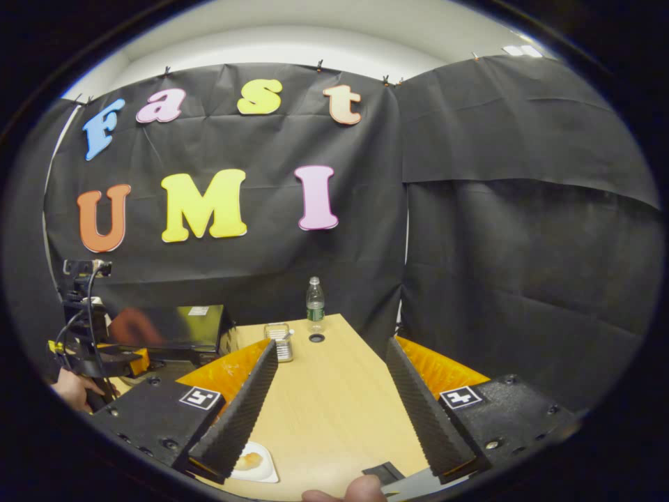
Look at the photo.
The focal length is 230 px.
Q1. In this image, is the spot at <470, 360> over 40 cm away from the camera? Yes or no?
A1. yes

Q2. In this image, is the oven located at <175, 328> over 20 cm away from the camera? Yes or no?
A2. yes

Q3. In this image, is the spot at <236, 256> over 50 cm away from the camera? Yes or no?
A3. yes

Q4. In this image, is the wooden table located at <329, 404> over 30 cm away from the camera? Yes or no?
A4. yes

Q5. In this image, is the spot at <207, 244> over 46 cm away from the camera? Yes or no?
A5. yes

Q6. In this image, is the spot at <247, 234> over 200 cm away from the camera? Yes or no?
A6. no

